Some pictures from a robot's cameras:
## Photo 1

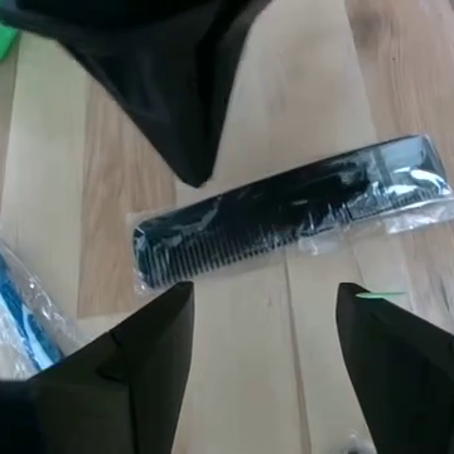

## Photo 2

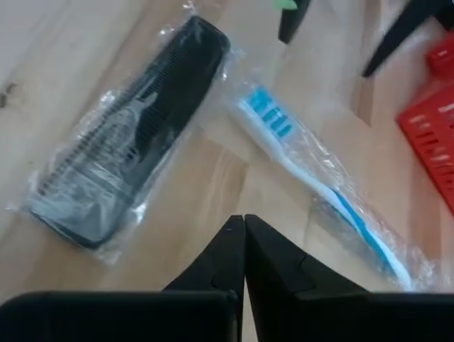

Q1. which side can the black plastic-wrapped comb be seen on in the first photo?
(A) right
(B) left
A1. (A)

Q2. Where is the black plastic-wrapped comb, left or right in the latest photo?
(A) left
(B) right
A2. (A)

